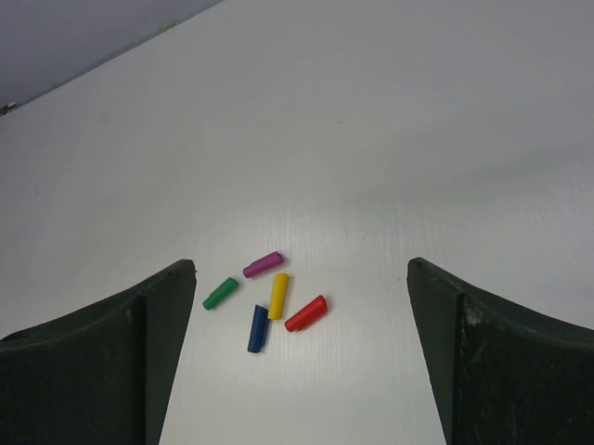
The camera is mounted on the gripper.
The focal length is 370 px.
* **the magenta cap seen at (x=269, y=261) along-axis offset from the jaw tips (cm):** 10.5
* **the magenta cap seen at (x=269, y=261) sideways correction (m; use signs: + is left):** 0.030
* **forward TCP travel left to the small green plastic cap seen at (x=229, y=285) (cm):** 9.6
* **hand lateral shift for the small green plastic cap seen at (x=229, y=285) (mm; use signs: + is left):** 70
